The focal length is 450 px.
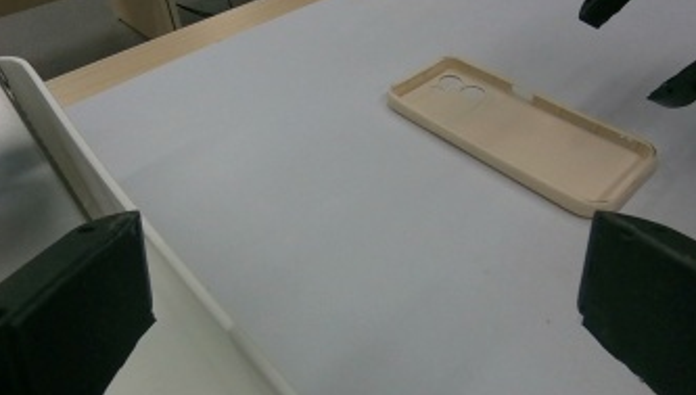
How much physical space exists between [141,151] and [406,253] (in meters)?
0.195

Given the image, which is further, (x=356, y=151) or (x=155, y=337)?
(x=356, y=151)

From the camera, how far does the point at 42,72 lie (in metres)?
1.692

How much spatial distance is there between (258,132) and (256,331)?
0.156 meters

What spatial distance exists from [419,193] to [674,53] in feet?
0.928

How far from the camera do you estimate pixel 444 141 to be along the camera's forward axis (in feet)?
1.028

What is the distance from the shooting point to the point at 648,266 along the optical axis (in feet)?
0.249

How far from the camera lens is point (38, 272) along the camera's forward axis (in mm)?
67

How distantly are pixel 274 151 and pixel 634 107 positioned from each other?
0.261 m

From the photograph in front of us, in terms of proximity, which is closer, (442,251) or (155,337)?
(155,337)

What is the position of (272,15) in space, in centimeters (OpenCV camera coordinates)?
(-8.5, -20.4, 50.2)

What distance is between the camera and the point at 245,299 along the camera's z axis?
223 mm

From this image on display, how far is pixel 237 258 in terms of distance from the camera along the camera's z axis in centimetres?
24.2

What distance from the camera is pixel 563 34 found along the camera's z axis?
0.415 metres

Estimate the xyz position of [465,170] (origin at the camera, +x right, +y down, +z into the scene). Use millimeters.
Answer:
(74, -17, 291)

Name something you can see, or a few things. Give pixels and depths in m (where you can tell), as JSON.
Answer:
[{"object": "box wall", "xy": [97, 195]}, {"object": "case", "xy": [521, 132], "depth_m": 0.316}]

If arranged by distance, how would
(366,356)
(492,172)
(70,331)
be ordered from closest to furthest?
(70,331), (366,356), (492,172)

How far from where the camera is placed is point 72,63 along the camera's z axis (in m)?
1.729
